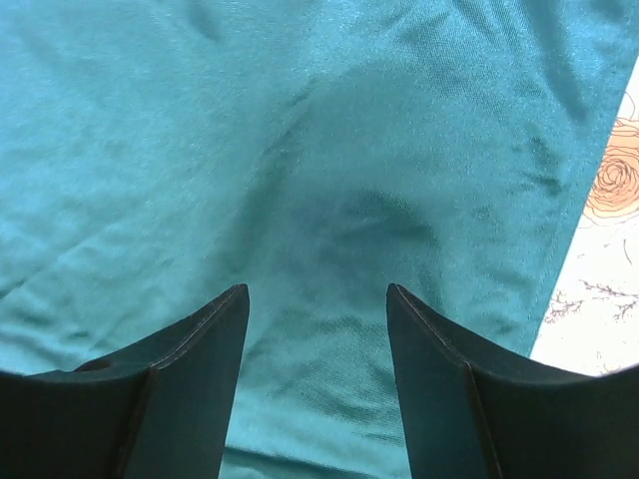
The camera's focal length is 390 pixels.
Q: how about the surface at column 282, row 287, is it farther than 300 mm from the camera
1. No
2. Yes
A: 1
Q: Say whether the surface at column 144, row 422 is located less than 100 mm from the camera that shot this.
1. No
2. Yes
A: 2
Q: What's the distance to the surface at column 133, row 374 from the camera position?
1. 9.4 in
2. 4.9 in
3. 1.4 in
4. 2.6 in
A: 4
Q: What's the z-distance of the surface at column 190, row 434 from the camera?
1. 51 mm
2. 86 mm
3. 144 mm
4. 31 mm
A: 2
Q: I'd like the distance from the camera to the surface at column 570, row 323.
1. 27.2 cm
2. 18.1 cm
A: 2
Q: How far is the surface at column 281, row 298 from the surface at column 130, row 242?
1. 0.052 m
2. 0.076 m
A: 2
